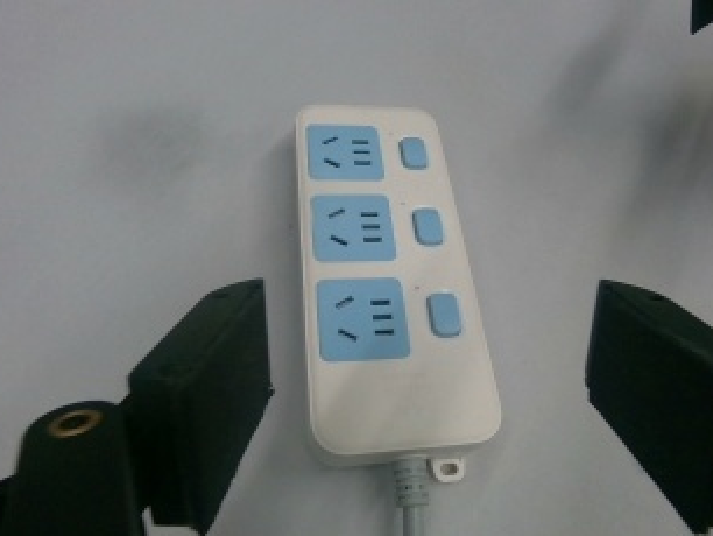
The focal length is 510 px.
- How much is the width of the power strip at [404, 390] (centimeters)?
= 6.9
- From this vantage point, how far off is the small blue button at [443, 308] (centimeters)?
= 20.2
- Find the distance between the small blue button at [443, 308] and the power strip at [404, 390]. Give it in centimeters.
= 3.8
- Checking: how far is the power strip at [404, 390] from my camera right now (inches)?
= 7.3
